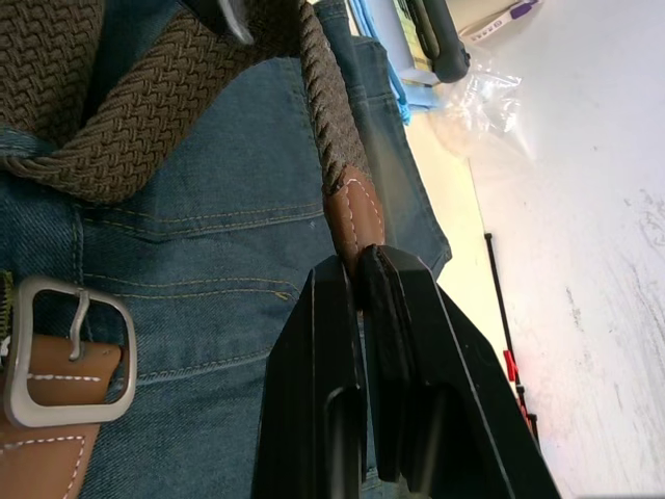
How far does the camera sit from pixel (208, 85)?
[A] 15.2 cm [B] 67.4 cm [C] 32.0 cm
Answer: A
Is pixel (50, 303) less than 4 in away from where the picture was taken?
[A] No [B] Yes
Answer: A
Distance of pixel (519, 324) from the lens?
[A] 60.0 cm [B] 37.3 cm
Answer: A
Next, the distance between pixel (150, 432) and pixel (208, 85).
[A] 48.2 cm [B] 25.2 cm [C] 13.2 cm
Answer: C
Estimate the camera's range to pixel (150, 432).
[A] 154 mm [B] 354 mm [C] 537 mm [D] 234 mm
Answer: A
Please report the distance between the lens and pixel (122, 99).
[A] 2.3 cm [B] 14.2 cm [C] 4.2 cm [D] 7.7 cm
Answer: B
